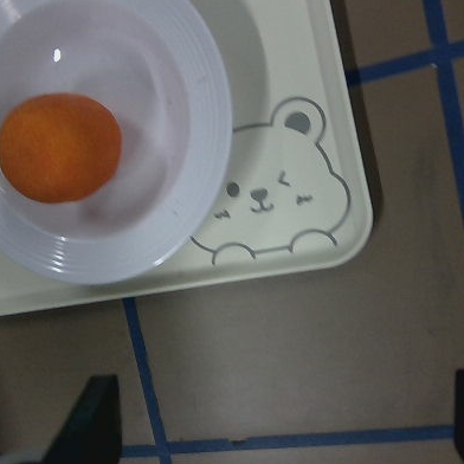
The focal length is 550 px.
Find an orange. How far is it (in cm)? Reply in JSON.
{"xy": [59, 140], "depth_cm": 32.6}
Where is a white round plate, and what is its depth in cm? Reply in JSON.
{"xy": [87, 21], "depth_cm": 37.3}
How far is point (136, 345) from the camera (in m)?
0.410
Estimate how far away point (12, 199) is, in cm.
41.9
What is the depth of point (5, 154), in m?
0.332
